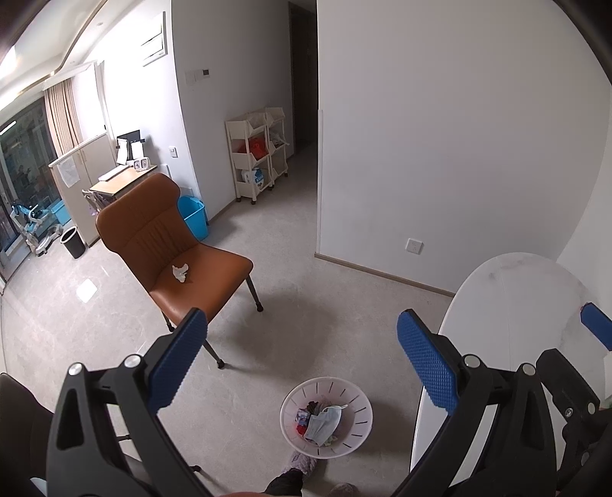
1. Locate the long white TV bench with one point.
Not in the image
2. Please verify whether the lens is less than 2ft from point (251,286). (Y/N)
N
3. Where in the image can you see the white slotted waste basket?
(326,417)
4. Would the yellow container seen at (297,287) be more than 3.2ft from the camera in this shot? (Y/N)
Not in this picture
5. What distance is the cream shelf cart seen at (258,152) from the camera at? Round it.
7ft
